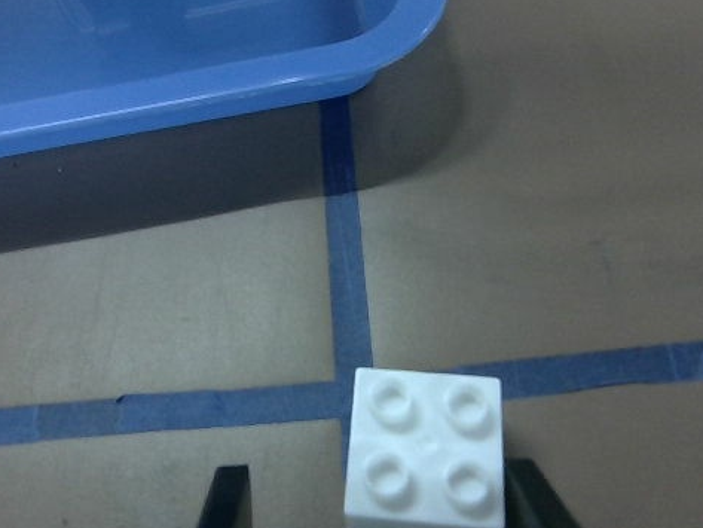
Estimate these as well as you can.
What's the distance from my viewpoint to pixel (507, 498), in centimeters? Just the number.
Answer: 15.3
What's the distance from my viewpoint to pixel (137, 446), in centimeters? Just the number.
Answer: 17.4
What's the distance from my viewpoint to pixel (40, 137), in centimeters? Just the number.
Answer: 19.6
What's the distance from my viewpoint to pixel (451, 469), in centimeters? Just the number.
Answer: 14.3
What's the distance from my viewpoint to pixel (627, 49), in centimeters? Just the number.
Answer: 23.1
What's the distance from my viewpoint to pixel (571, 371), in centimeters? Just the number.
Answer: 17.4
